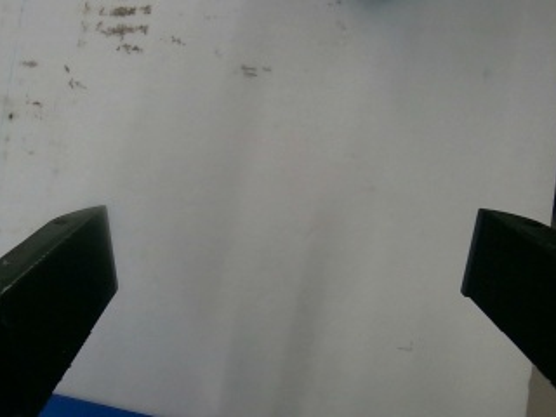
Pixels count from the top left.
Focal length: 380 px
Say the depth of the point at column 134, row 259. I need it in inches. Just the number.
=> 7.7
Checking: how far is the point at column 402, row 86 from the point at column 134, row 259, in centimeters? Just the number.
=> 16.9
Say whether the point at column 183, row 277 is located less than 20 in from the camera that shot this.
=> yes
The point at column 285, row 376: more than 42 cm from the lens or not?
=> no
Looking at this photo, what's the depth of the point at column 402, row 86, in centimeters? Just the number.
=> 20.2
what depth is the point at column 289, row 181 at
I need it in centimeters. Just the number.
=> 19.9
